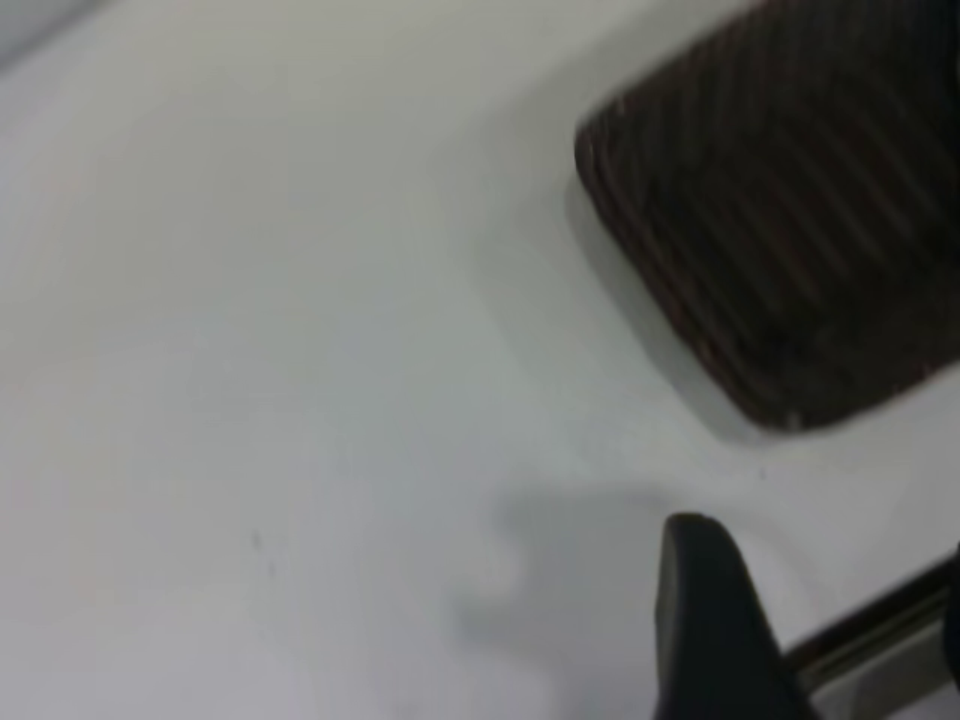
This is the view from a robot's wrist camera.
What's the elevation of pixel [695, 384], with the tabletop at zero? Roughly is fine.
It's 0 cm up.
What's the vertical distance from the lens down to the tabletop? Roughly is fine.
The camera is at 54 cm.
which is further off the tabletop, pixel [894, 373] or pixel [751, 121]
It's pixel [894, 373].
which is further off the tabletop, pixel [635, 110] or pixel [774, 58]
Pixel [635, 110] is higher.
